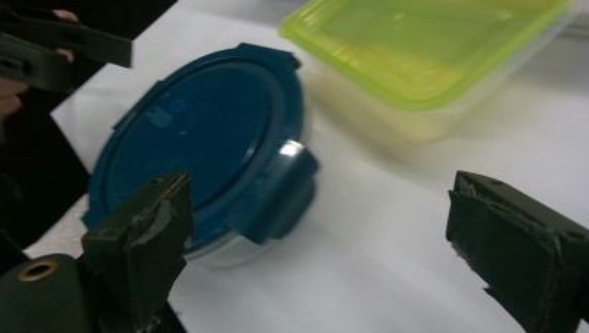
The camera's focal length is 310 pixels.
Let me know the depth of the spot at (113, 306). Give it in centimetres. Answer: About 6 centimetres
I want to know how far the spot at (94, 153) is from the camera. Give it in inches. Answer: About 14 inches
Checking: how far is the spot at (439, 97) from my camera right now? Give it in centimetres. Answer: About 15 centimetres
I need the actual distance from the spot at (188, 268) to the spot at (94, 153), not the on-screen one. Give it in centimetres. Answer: About 21 centimetres
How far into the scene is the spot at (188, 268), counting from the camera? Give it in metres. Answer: About 0.22 metres
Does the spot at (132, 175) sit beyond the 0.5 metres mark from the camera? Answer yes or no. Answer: No
